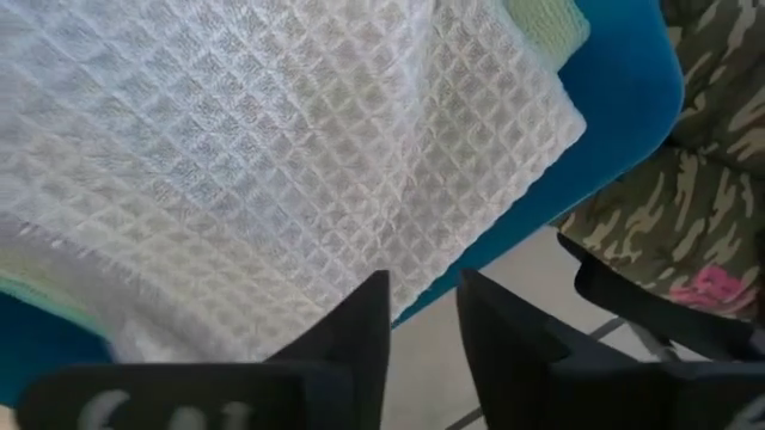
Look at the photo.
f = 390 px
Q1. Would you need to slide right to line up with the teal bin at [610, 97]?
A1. yes

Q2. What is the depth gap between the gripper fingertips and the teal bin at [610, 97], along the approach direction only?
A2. approx. 1.7in

